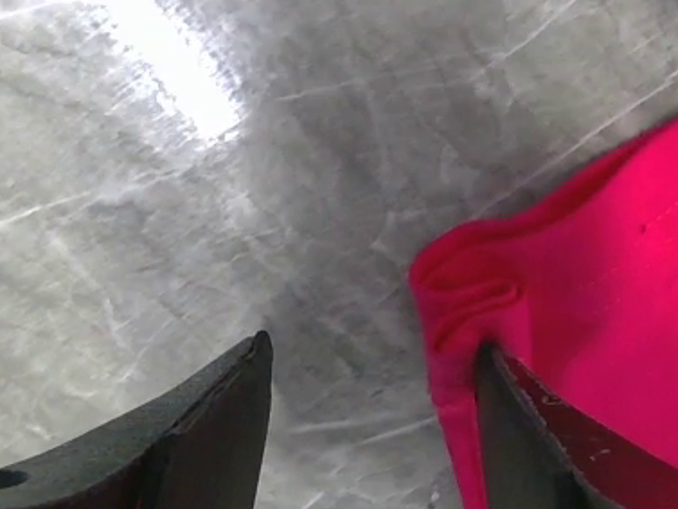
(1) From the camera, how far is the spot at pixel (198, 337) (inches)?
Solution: 6.2 in.
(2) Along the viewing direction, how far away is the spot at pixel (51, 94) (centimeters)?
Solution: 13.8 cm.
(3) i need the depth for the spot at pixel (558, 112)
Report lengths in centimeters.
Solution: 13.2 cm.
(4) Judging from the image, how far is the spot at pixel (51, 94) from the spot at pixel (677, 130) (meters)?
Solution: 0.119 m.
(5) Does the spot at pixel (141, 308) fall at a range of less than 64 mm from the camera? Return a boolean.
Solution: False
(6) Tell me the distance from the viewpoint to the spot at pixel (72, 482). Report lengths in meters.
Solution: 0.076 m.
